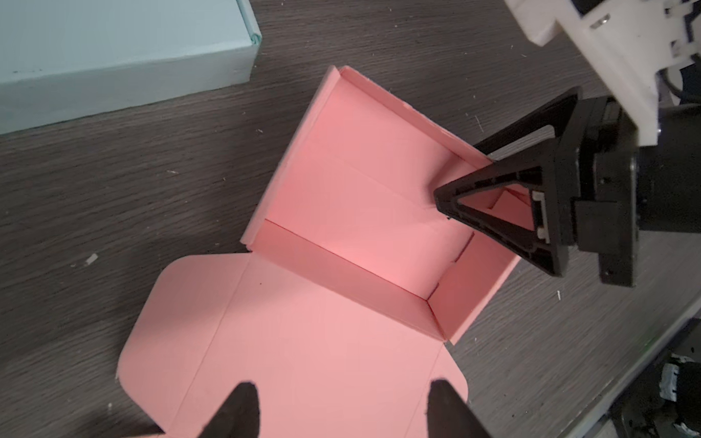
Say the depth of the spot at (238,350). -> 20.6 cm
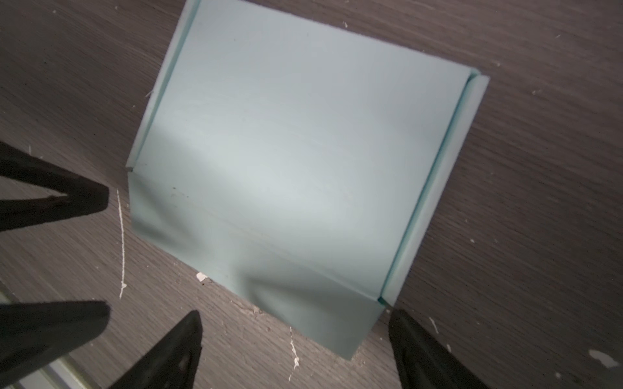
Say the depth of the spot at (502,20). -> 12.7 cm
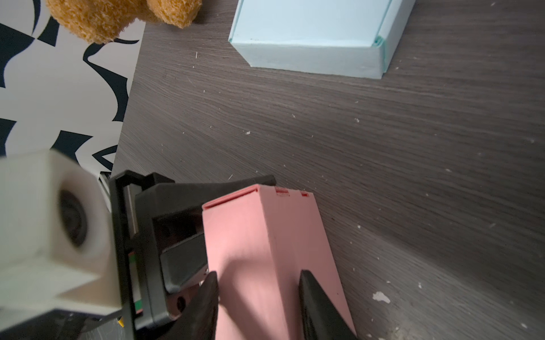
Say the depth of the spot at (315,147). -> 18.2 cm
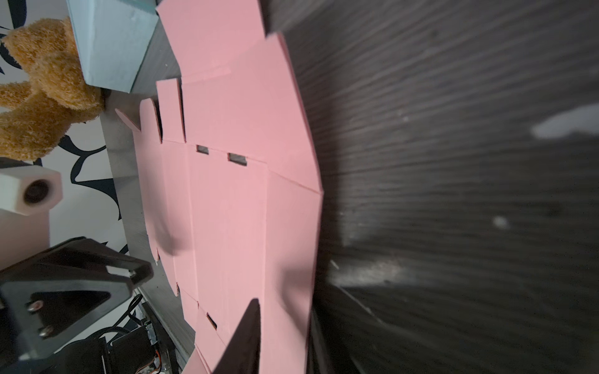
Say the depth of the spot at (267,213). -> 9.8 cm
